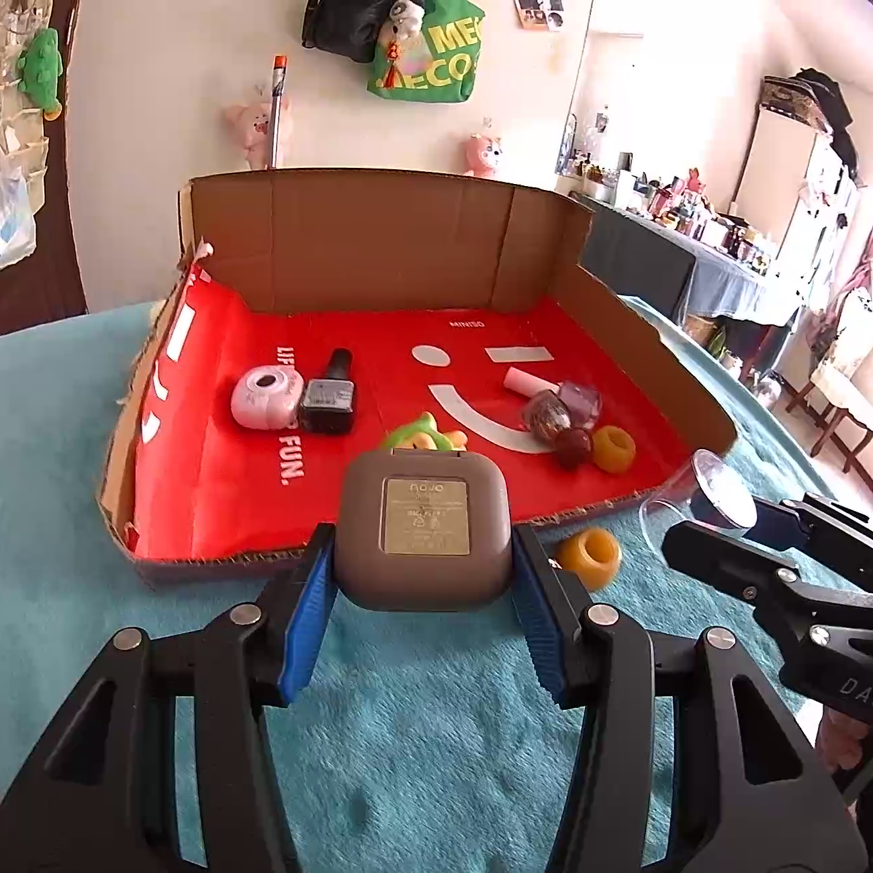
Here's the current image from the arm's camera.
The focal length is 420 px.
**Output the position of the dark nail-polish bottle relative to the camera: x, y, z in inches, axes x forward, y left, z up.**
[9.9, 2.2, 0.6]

